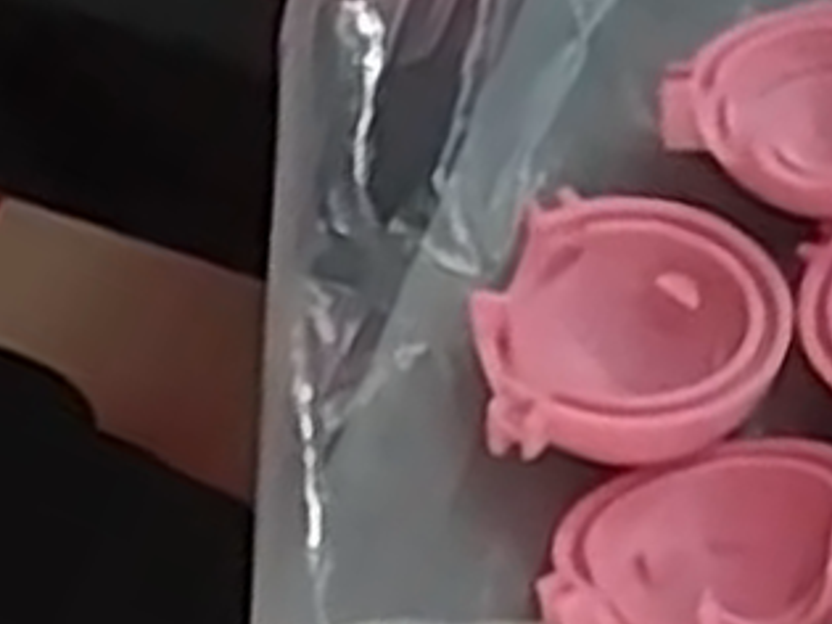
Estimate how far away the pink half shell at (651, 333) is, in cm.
19.4
